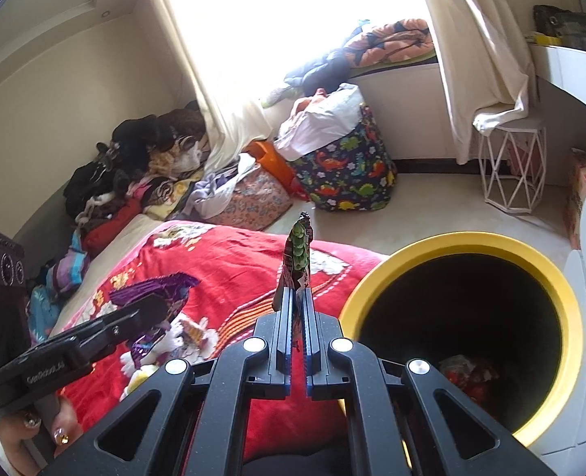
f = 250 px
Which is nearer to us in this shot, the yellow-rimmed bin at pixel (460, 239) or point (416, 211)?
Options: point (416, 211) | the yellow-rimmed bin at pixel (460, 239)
the yellow-rimmed bin at pixel (460, 239)
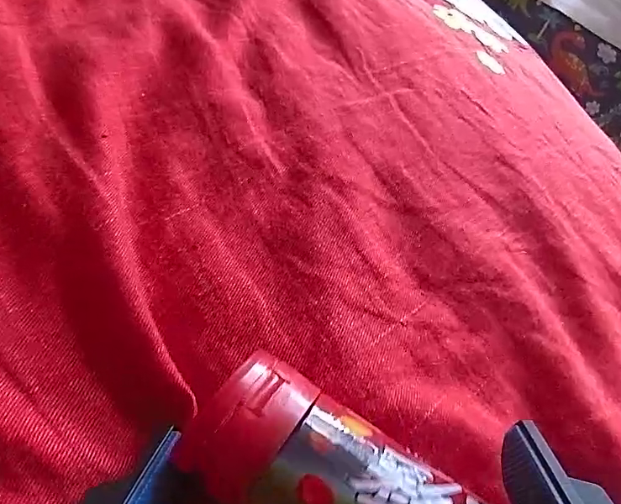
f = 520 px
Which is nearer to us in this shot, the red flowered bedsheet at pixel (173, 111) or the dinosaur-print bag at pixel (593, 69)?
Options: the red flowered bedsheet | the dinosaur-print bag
the red flowered bedsheet
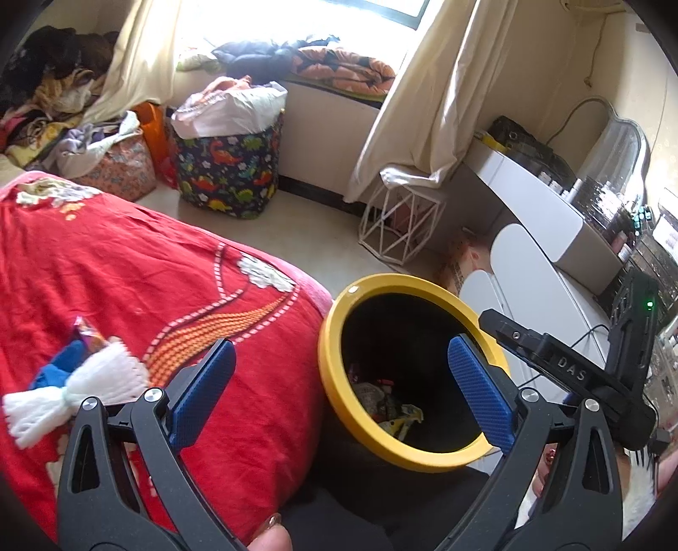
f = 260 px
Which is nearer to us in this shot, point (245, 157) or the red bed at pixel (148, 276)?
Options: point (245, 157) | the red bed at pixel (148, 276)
the red bed at pixel (148, 276)
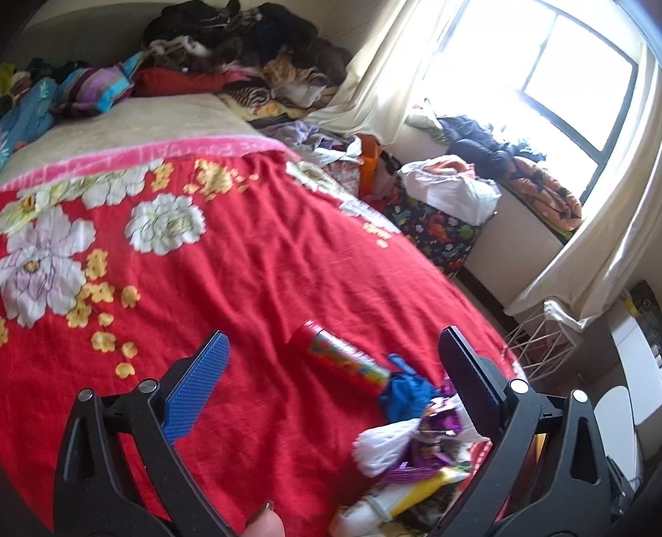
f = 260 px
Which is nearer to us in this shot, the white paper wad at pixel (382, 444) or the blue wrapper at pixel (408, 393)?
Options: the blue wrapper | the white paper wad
the white paper wad
